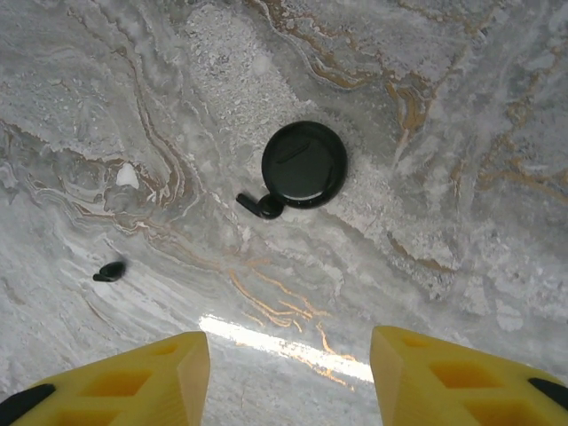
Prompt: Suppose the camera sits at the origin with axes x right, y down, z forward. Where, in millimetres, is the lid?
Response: [11, -30, 188]

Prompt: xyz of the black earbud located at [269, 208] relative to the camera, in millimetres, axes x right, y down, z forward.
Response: [-9, -3, 206]

